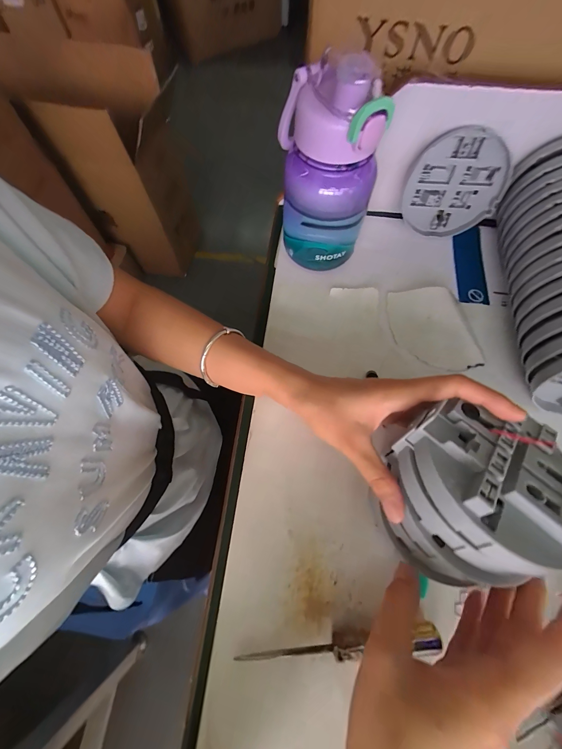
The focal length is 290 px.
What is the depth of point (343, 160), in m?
0.241
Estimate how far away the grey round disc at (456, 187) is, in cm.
32.6
